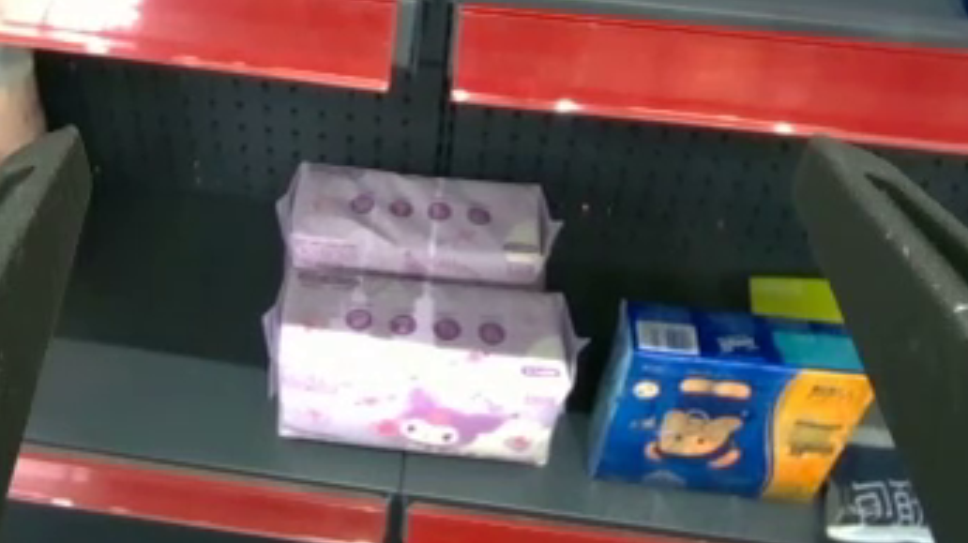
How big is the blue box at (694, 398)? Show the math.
Physical size ~ 16.5 cm
Endpoints: (603, 388), (860, 417)
Apparent size = sqrt((860 - 603)**2 + (417 - 388)**2) = 259 px
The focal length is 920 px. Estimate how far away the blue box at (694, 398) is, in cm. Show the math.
Distance from the camera = focal length * physical size / apparent size = 920 * 16.5 / 259 = 58.6 cm
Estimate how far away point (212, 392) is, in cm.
69.3
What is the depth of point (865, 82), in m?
0.36
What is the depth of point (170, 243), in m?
0.81
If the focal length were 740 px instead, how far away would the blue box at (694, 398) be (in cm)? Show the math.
Distance from the camera = focal length * physical size / apparent size = 740 * 16.5 / 259 = 47.1 cm
